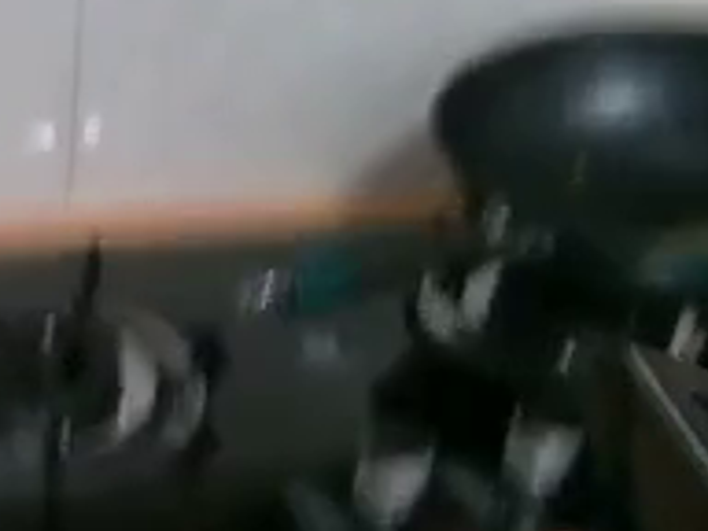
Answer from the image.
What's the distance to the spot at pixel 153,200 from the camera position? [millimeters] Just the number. 1004
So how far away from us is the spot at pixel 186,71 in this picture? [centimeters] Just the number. 97.1
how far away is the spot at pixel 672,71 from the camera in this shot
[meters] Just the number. 0.896
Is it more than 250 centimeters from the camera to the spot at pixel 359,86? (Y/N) N
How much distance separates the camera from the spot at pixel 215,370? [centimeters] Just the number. 76.1
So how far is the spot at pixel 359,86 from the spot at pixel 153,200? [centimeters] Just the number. 19.8
